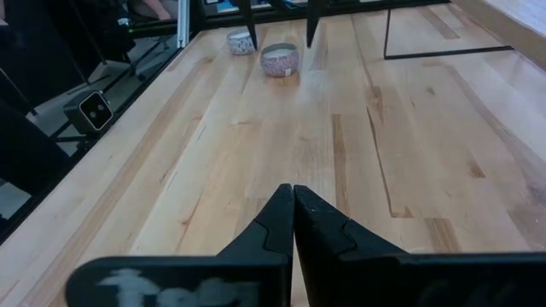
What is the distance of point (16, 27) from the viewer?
2295 mm

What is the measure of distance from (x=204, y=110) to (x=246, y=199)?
0.628ft

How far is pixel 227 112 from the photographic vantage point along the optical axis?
392 mm

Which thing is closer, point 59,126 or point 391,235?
point 391,235

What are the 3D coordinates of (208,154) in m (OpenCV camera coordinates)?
(-0.074, 0.003, 0.328)

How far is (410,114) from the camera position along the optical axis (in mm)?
329

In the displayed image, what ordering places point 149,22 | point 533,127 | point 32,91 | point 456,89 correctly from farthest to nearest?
1. point 32,91
2. point 149,22
3. point 456,89
4. point 533,127

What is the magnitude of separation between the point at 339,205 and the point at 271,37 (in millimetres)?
465

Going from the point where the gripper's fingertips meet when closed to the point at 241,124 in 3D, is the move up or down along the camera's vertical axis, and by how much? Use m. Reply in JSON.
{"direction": "up", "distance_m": 0.056}

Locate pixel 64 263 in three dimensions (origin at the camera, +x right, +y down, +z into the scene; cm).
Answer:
(-18.3, 9.8, 24.3)

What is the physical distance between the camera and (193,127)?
378 millimetres

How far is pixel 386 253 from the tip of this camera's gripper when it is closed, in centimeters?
5.3

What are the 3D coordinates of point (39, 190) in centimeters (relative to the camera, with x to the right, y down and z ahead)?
(-27.2, 4.5, 32.2)

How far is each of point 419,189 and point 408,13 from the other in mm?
505

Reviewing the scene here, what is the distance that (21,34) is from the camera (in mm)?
2330

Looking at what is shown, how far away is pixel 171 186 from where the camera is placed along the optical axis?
0.974 feet

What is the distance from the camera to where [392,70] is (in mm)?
414

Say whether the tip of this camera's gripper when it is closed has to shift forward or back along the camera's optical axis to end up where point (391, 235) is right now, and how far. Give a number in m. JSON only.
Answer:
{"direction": "forward", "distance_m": 0.108}

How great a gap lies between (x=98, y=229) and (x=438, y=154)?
0.34 meters

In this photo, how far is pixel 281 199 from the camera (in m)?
0.09

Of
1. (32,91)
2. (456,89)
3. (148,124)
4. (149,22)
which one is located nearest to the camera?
(456,89)

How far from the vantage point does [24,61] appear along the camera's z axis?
2.35m

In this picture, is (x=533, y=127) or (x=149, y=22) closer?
(x=533, y=127)

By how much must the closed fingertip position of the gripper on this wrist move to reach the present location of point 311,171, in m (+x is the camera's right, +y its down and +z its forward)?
(0.031, 0.001, 0.174)

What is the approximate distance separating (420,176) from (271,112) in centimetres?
19.7

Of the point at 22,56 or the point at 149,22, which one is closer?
the point at 149,22

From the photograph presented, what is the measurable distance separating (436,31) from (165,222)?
543mm
